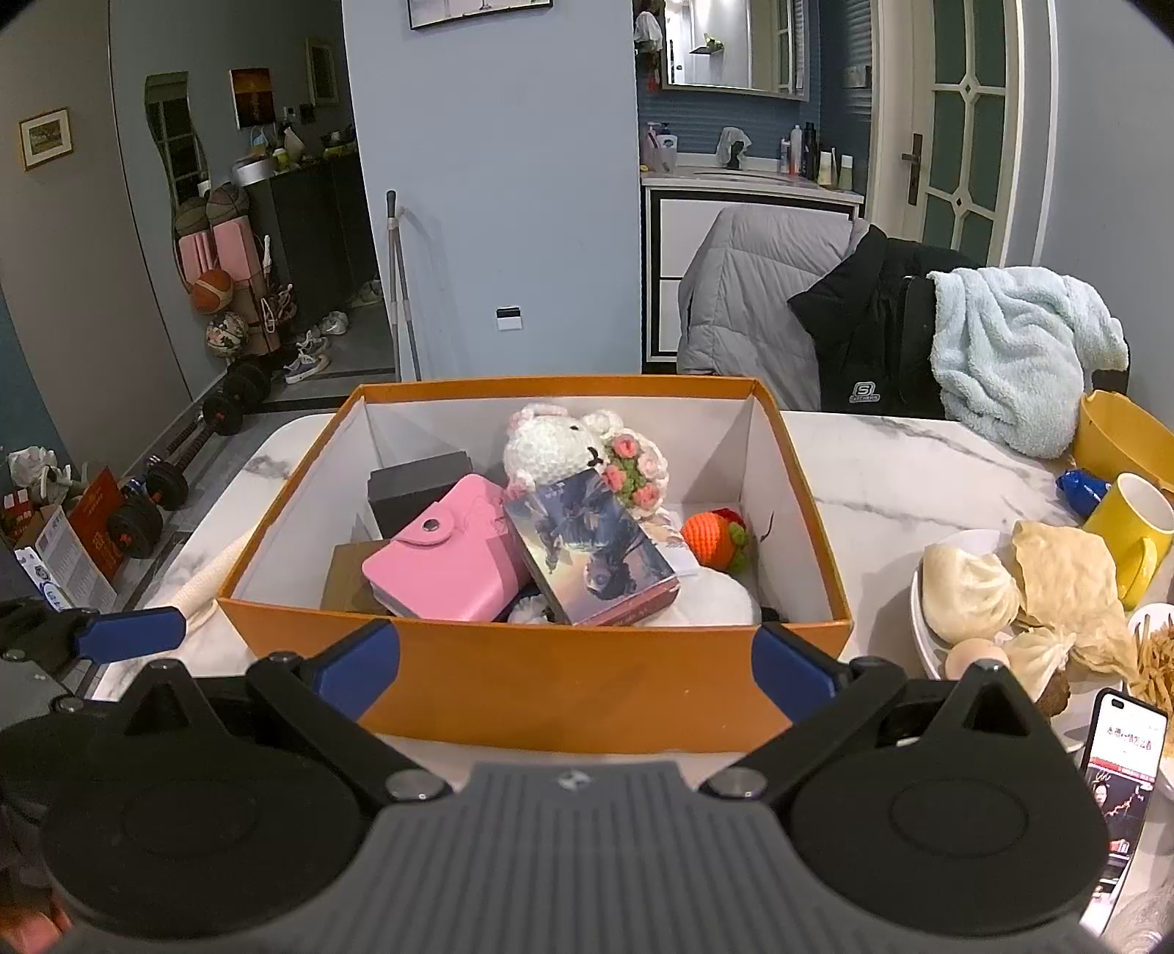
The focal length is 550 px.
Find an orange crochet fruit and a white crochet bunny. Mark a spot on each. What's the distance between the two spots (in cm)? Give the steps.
Orange crochet fruit: at (706, 531), depth ≈ 34.7 cm
White crochet bunny: at (552, 445), depth ≈ 30.4 cm
Difference across the image ≈ 10.9 cm
Depth difference = 34.7 − 30.4 = 4.3 cm
Distance = √(difference across the image² + depth difference²) = √(10.9² + 4.3²) = 11.7 cm
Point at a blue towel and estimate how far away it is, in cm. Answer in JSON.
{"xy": [1021, 339], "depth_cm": 45.7}
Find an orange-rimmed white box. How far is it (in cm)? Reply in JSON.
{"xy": [475, 684], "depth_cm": 23.3}
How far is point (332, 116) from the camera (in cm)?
275.4
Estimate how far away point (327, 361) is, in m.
2.429
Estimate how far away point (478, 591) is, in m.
0.276
